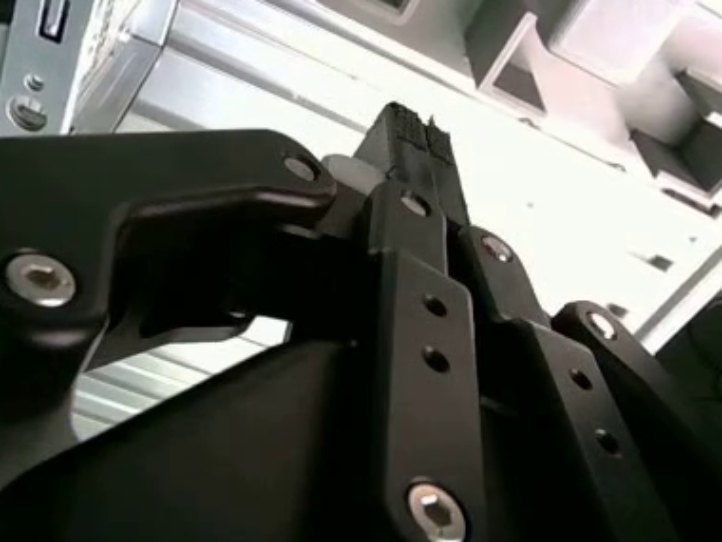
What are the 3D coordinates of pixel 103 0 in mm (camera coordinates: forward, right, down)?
(174, -59, -62)

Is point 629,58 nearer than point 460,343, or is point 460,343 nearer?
point 460,343

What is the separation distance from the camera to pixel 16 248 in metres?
0.076

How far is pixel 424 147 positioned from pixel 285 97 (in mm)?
220

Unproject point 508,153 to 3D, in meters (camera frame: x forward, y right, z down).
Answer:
(0.385, 0.074, -0.059)

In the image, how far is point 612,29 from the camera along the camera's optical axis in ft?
0.644

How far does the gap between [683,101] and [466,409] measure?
322 millimetres

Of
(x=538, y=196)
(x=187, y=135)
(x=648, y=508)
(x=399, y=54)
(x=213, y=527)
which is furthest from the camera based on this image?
(x=538, y=196)

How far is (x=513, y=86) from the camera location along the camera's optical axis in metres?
0.331

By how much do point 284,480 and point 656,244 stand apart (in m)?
0.386

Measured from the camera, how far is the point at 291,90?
364 mm

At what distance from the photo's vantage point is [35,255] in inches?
3.02

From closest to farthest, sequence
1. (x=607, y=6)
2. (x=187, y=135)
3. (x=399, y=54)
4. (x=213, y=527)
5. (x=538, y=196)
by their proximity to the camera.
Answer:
(x=213, y=527)
(x=187, y=135)
(x=607, y=6)
(x=399, y=54)
(x=538, y=196)

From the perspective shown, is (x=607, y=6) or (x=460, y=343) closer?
(x=460, y=343)

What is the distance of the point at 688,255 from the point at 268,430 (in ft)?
1.296

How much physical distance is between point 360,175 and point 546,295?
0.318 m

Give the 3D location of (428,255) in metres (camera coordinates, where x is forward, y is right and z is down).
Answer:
(0.118, 0.010, -0.002)

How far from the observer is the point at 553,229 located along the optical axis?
413 millimetres

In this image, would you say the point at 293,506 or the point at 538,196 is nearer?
the point at 293,506

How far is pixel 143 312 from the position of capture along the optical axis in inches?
4.07

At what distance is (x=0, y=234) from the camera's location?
0.077m

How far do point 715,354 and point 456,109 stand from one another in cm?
139.9

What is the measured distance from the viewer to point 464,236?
0.137m
